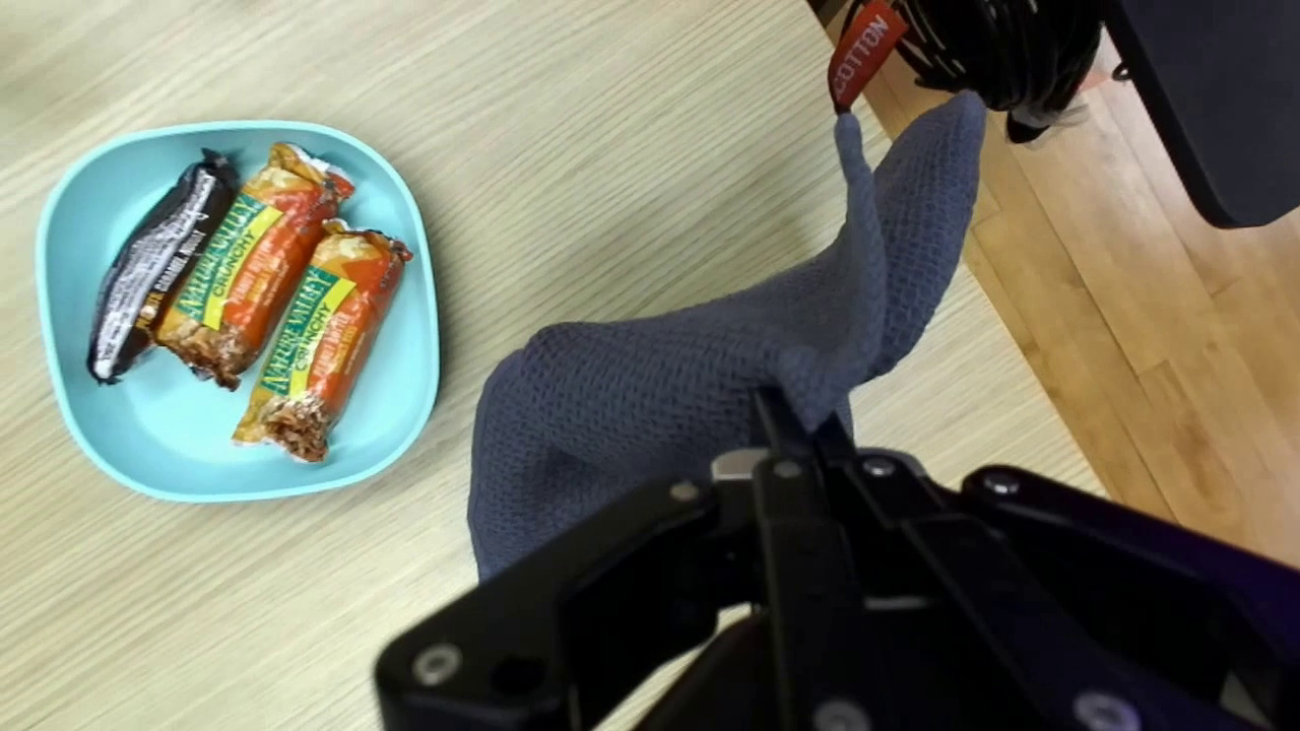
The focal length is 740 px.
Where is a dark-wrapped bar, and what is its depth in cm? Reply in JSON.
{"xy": [158, 270], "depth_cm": 36.6}
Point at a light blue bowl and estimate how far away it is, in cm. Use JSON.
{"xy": [184, 453], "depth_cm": 39.3}
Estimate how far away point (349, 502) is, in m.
0.41
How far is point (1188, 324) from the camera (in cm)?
121.9
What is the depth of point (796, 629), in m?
0.08
